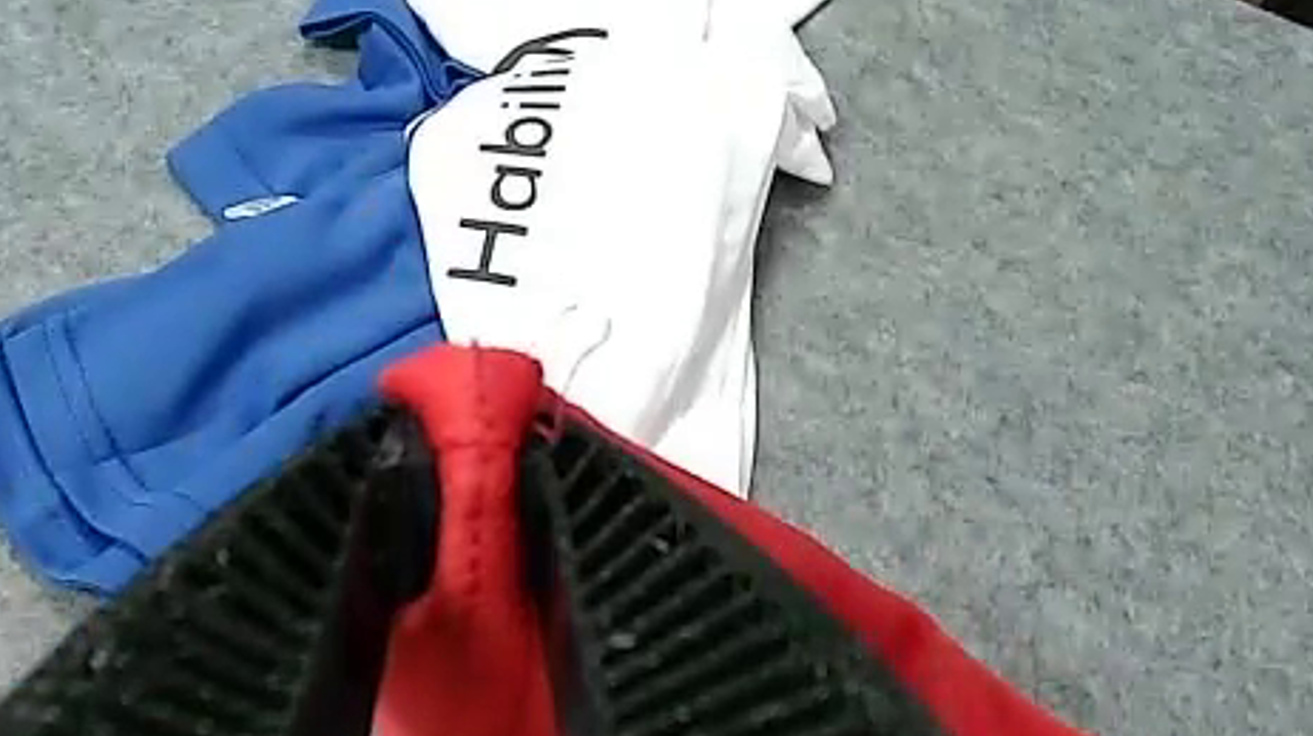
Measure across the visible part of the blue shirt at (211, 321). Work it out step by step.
Real span: about 18.7 cm
Edges: (3, 524), (467, 72)
Apparent span = sqrt((467 - 3)^2 + (524 - 72)^2) = 648 px
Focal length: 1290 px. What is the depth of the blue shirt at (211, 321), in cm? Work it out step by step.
Depth = focal length * real span / apparent span = 1290 * 18.7 / 648 = 37.2 cm
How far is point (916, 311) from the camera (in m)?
0.39
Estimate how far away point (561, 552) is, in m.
0.11
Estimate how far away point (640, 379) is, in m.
0.33
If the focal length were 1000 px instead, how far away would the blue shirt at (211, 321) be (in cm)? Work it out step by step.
Depth = focal length * real span / apparent span = 1000 * 18.7 / 648 = 28.9 cm
